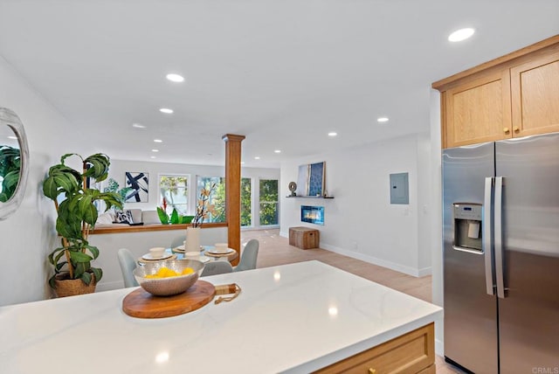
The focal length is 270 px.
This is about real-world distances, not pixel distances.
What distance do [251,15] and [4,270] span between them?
252cm

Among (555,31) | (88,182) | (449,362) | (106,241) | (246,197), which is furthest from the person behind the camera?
(246,197)

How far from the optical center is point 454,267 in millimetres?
2193

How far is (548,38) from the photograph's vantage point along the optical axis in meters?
1.69

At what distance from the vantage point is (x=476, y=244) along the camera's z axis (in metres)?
2.09

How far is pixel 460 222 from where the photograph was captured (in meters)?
2.19

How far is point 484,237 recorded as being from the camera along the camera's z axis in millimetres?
1979

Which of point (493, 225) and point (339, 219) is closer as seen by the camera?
point (493, 225)

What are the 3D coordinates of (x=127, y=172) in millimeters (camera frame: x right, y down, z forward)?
(-4532, -431, 8180)

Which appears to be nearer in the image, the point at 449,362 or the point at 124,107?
the point at 449,362

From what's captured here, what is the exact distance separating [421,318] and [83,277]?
3.36 m

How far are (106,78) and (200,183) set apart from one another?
7.10 m

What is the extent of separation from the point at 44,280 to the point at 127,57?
100 inches

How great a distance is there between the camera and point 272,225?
33.8ft

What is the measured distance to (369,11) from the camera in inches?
57.1

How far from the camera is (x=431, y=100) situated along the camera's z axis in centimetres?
245

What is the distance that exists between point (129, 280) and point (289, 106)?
231 cm

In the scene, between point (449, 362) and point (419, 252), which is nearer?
point (449, 362)

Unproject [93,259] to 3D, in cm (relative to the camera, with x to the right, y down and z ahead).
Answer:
(-210, 82, 309)

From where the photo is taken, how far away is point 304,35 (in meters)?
1.68

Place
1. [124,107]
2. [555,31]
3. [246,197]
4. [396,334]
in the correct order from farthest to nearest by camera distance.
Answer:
1. [246,197]
2. [124,107]
3. [555,31]
4. [396,334]

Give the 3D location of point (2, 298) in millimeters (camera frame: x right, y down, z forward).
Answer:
(-2040, 819, 2012)

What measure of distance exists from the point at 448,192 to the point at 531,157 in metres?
0.58
